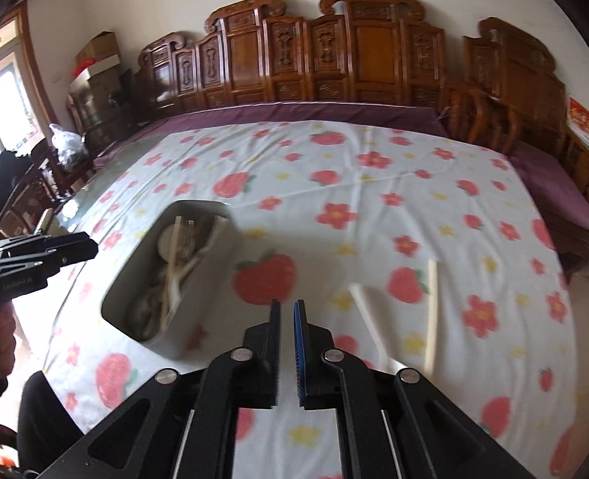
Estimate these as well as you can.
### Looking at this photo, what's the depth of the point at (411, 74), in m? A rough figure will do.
0.86 meters

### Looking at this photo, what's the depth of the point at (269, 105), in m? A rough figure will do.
1.12 meters

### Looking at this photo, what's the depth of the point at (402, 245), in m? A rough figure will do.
0.30 meters

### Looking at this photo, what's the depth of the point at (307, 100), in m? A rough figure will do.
1.13 meters

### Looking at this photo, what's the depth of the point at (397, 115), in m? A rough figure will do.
0.87 meters

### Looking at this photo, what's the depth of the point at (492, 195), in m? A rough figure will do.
0.34 meters

